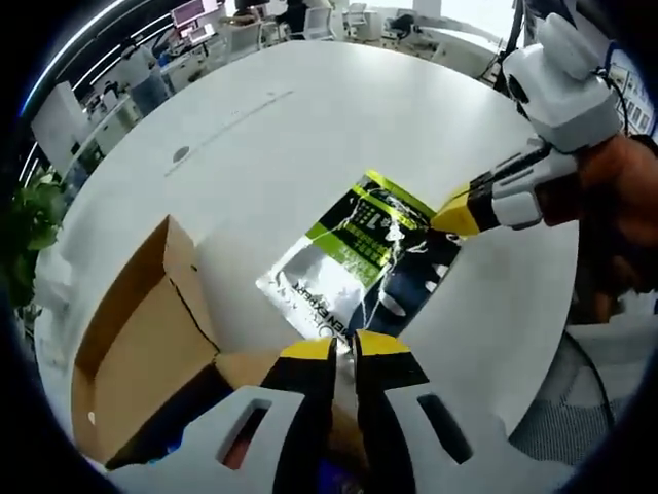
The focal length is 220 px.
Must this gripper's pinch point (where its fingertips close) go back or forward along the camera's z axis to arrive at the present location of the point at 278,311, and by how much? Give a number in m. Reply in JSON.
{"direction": "forward", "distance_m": 0.045}

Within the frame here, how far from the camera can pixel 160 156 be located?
0.303 meters

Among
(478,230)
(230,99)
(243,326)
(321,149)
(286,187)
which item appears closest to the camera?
(478,230)

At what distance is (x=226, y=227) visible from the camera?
0.210m

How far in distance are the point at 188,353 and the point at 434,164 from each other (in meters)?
0.335

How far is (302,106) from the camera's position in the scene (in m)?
0.315

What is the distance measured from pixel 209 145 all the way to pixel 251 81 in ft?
0.904

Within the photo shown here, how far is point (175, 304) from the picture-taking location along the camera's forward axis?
16.8 centimetres

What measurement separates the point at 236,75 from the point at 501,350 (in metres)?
0.821

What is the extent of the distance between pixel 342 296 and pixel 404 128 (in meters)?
0.243

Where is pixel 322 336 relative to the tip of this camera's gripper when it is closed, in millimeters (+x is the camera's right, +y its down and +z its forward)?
(-10, 25, 34)

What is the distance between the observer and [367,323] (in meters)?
0.160

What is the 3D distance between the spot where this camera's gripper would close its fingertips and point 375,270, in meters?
0.069

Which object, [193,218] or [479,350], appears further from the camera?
[193,218]

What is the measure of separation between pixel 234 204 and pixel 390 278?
0.594ft

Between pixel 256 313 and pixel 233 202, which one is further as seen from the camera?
pixel 233 202

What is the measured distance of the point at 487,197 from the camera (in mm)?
117

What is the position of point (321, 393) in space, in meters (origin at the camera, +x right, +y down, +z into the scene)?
(-0.006, 0.052, 0.060)

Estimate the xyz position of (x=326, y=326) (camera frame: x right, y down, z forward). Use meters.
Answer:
(-0.009, 0.069, 0.162)

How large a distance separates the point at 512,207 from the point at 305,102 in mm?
348

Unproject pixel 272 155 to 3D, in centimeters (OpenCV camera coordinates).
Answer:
(-8.3, -10.6, 25.7)

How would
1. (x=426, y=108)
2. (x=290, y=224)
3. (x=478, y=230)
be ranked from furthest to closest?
(x=426, y=108) > (x=290, y=224) > (x=478, y=230)

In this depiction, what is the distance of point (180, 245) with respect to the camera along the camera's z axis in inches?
5.42

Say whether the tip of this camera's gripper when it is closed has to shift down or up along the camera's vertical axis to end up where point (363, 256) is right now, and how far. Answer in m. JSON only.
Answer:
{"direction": "up", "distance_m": 0.035}

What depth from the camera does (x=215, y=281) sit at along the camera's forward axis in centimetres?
18.3

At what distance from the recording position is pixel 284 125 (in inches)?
11.43

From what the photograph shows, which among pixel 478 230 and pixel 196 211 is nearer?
pixel 478 230
